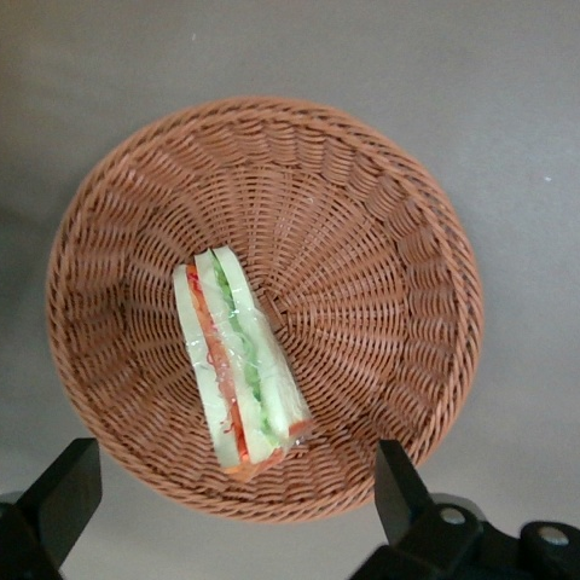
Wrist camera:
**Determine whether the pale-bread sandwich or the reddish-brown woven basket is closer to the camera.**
The pale-bread sandwich.

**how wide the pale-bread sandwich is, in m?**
0.053m.

